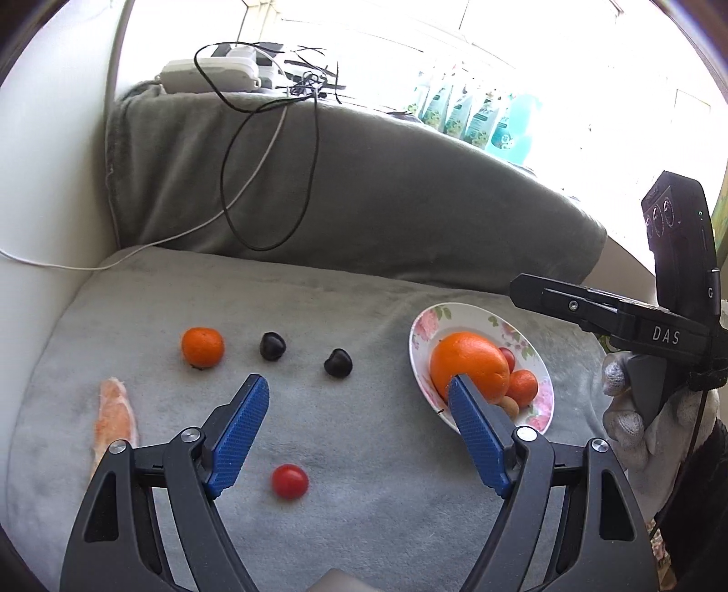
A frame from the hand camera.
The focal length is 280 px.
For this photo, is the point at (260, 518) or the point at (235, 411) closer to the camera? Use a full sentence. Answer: Looking at the point at (260, 518) and the point at (235, 411), the camera sits closer to the point at (235, 411).
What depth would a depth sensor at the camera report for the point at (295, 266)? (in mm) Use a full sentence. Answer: The camera sees the point at (295, 266) at a depth of 330 mm.
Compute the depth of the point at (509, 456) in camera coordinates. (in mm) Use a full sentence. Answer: From the viewpoint of this photo, the point at (509, 456) is 64 mm away.
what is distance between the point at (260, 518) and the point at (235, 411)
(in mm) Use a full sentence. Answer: distance from the point at (260, 518) to the point at (235, 411) is roughly 111 mm
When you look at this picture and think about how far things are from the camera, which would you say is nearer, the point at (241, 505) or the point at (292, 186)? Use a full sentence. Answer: Out of the point at (241, 505) and the point at (292, 186), closest to the camera is the point at (241, 505).
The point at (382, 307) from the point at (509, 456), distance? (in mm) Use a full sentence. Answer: The real-world distance between the point at (382, 307) and the point at (509, 456) is approximately 255 mm.
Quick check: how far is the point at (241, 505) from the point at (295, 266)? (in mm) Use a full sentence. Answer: Measured in 3D, the distance from the point at (241, 505) to the point at (295, 266) is 263 mm.
